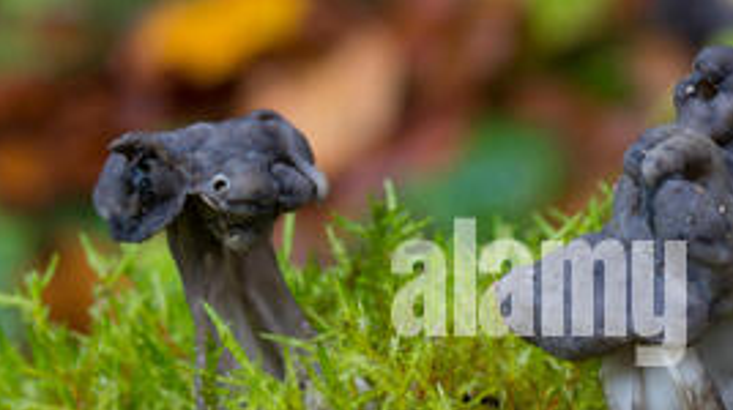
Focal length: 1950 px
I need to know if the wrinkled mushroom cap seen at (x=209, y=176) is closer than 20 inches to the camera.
yes

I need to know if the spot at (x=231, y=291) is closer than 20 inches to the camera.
yes

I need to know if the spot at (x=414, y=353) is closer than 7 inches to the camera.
no

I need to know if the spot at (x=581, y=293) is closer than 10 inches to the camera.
yes

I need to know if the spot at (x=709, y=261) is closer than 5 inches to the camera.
no

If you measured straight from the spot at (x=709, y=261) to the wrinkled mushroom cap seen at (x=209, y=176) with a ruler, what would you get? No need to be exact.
0.06 metres

